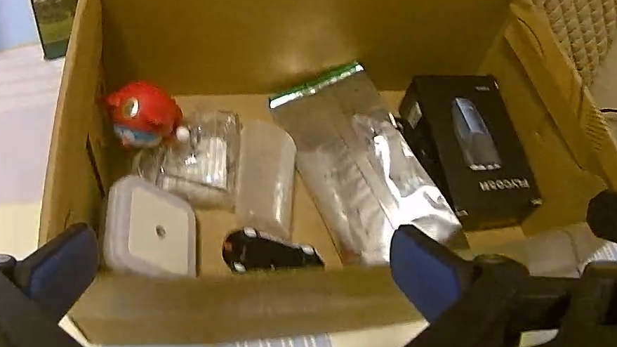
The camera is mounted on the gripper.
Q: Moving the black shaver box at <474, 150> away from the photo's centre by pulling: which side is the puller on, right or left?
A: right
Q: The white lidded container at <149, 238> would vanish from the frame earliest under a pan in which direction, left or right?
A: right
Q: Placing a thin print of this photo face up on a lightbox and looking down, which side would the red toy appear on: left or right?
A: left
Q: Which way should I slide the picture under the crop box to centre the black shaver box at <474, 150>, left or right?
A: left
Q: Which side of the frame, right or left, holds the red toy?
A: left
